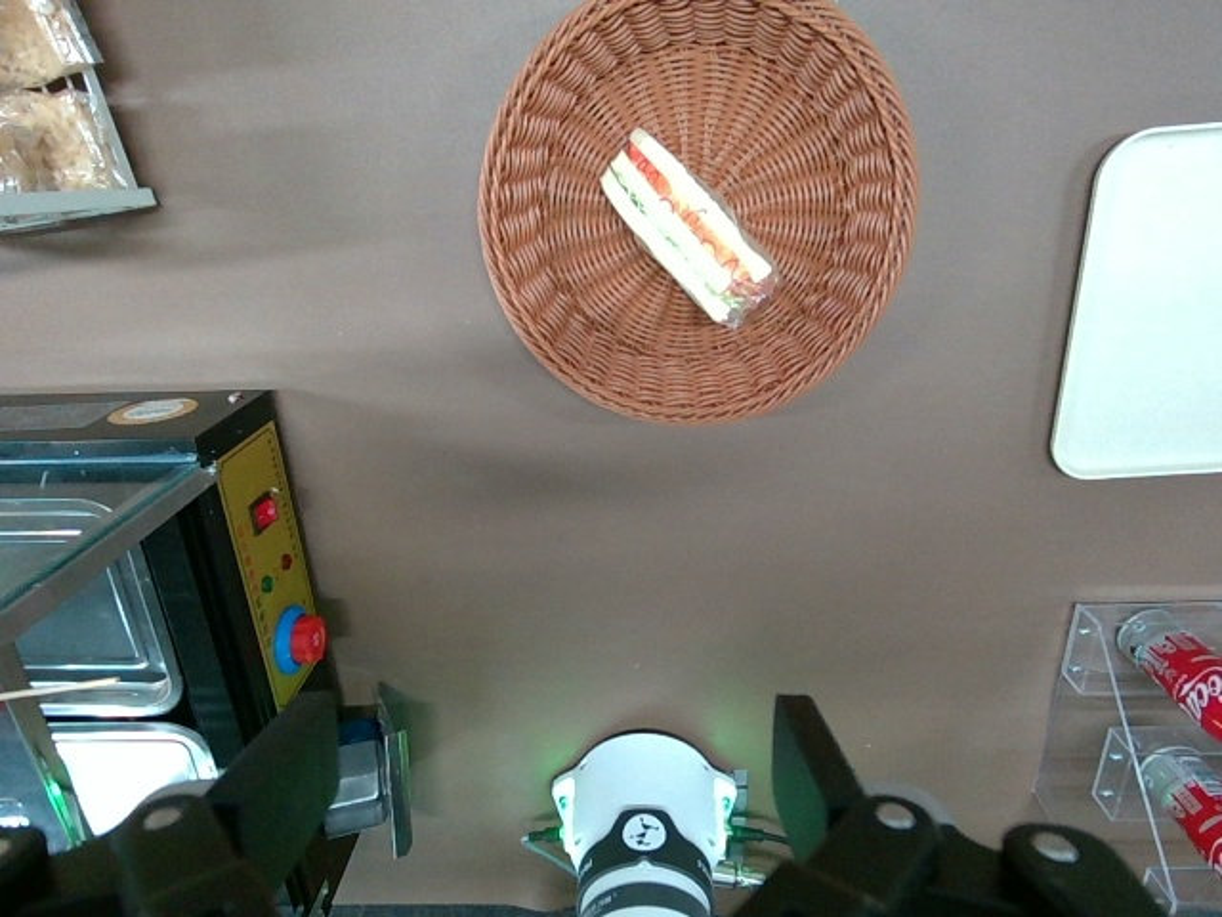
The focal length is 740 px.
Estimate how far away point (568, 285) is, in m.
0.560
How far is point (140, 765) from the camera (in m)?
0.612
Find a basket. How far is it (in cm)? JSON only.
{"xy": [571, 323], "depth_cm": 56.0}
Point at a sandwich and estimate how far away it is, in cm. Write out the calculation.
Location: (684, 226)
Opposite edges: (653, 258), (715, 201)
Size in the image = √((715 − 653)² + (258 − 201)²) = 84 px
Actual size ≈ 5.1 cm
Depth = focal length × actual size ÷ size in the image = 740 × 5.1 ÷ 84 = 44.9 cm
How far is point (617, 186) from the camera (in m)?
0.499
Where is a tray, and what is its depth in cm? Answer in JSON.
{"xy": [1146, 304], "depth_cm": 56.1}
